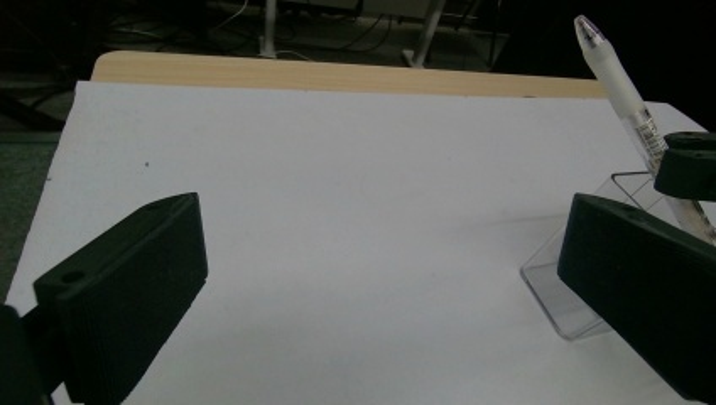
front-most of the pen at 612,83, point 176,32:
the pen at 612,83
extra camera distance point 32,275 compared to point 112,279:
13.9 cm
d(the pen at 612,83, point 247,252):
22.8 cm
